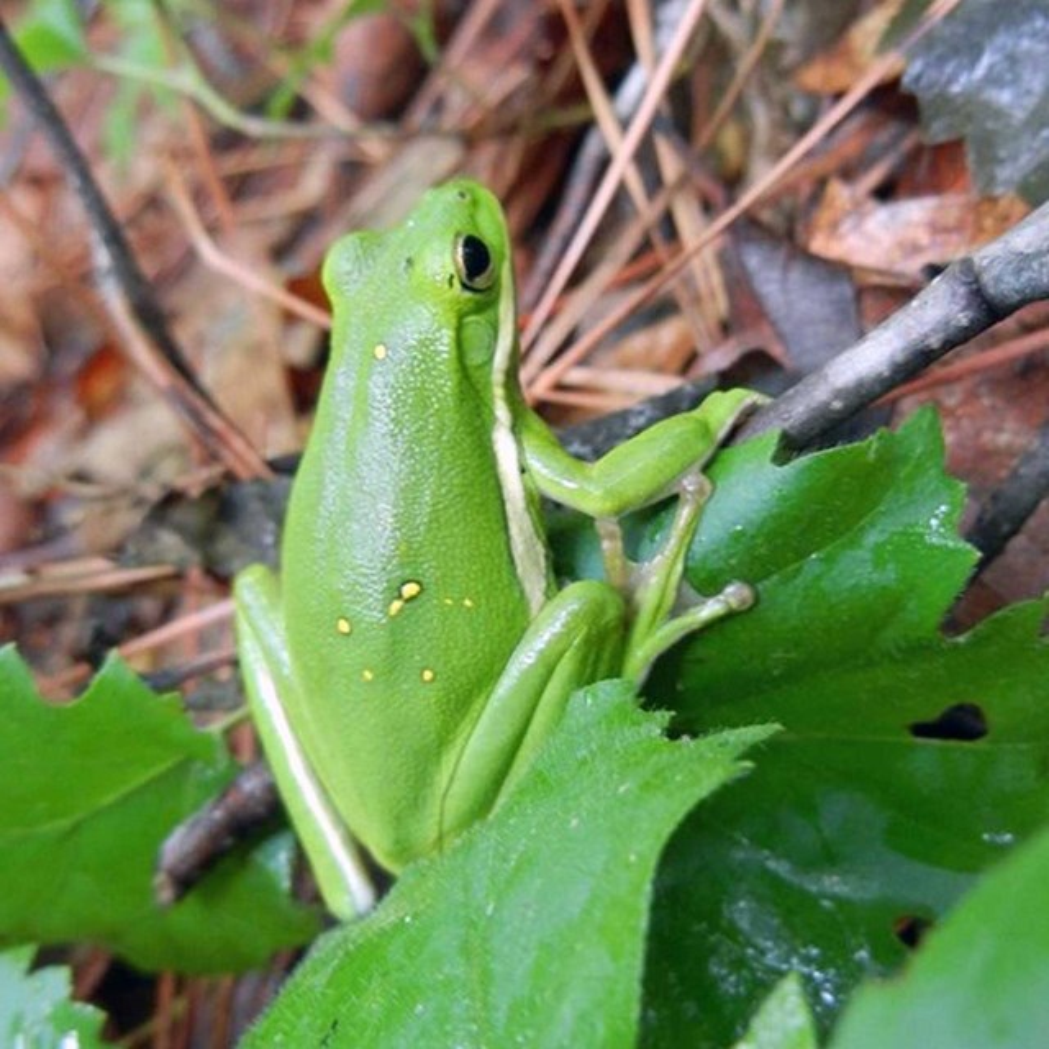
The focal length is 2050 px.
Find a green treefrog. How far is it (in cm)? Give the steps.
Position in the image: (445, 554)
Edge pixels: (359, 908), (490, 194)
Size in the image = √((490 − 359)² + (908 − 194)²) = 726 px
Real size ≈ 5.2 cm
Distance from the camera = focal length × real size / size in the image = 2050 × 5.2 / 726 = 14.7 cm
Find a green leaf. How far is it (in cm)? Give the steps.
Position in the image: (523, 903)
Edge pixels: (243, 1046), (764, 731)
Size in the image = √((764 − 243)² + (1046 − 731)²) = 609 px
Real size ≈ 3.4 cm
Distance from the camera = focal length × real size / size in the image = 2050 × 3.4 / 609 = 11.4 cm
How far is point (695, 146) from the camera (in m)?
0.19
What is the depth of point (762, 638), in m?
0.13
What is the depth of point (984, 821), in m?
0.13
